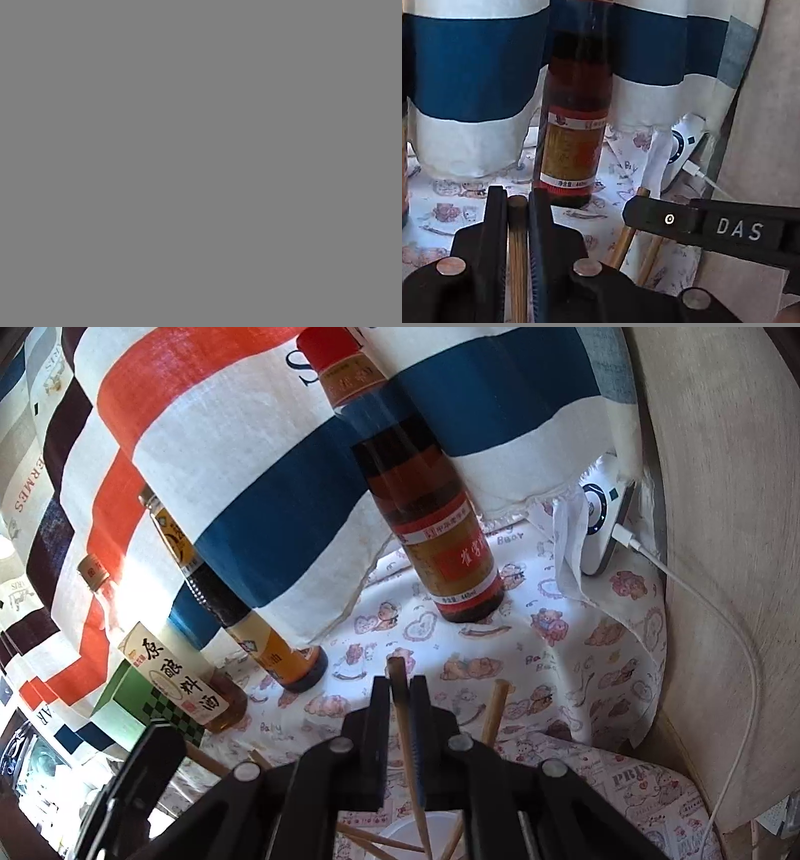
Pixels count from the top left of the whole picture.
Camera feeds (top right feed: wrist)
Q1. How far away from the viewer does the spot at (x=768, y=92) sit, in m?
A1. Roughly 0.329 metres.

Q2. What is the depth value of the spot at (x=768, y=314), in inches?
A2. Roughly 13.3 inches.

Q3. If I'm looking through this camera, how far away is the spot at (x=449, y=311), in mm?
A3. Roughly 68 millimetres.

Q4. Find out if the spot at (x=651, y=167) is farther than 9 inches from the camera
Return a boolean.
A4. True

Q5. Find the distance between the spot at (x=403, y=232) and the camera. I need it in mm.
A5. Roughly 251 millimetres.

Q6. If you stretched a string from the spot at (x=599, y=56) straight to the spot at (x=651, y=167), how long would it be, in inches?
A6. Roughly 5.6 inches.

